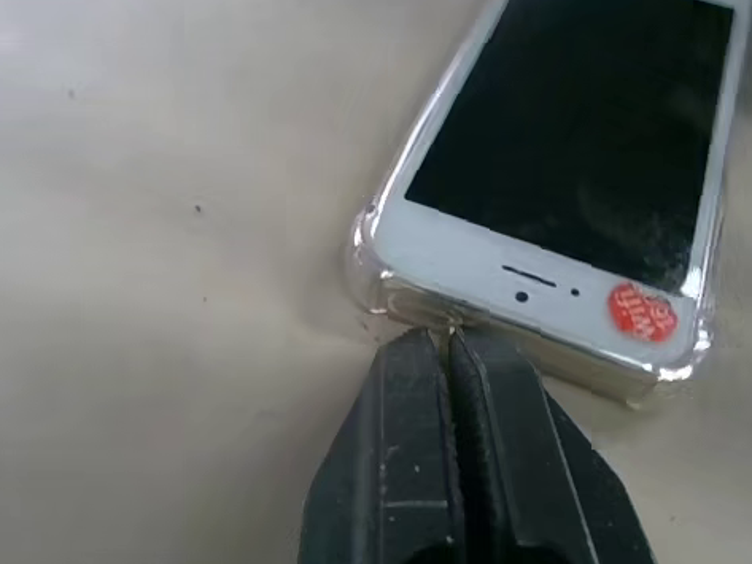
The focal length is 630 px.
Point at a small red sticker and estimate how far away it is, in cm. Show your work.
Position in the image: (644, 309)
Edges: (608, 300), (672, 330)
Size in pixels = √((672 - 608)² + (330 - 300)²) = 71 px
True size ≈ 1.1 cm
Distance = focal length × true size / size in pixels = 630 × 1.1 / 71 = 9.8 cm
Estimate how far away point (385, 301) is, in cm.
10.7
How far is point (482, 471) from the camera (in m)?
0.065
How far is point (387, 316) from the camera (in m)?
0.109
